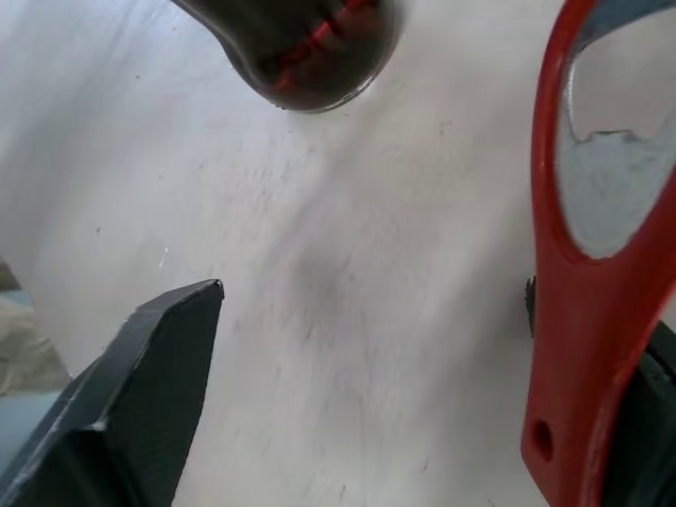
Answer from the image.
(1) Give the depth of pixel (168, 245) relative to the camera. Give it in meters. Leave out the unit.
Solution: 0.171
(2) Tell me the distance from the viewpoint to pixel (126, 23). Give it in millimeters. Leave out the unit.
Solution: 221
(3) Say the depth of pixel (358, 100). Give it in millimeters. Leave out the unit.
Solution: 140
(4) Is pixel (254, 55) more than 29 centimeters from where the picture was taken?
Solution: no
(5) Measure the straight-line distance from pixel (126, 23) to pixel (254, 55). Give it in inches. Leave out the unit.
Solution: 5.9
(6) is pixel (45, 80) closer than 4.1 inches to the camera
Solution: no
